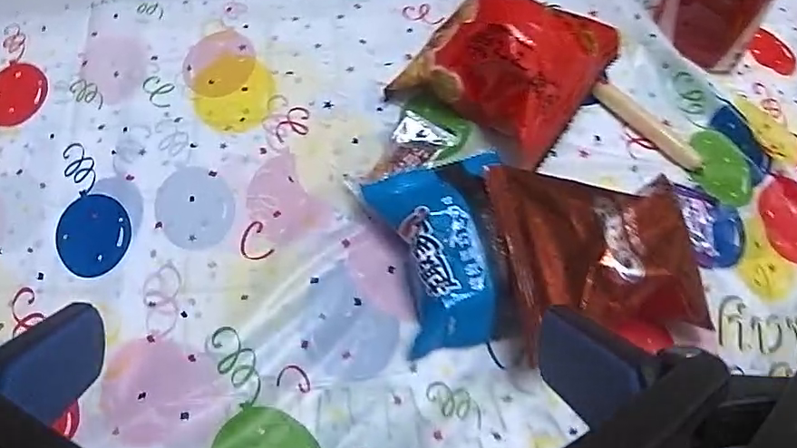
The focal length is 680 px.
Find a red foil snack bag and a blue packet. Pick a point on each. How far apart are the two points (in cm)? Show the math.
Red foil snack bag: at (508, 61), depth ≈ 30.5 cm
Blue packet: at (437, 212), depth ≈ 27.9 cm
Difference in the image plane ≈ 7.8 cm
Depth difference = 30.5 − 27.9 = 2.6 cm
Straight-line distance = √(difference in the image plane² + depth difference²) = √(7.8² + 2.6²) = 8.2 cm
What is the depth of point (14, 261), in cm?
29.3
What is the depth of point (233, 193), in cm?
31.9
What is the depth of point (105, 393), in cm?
25.9
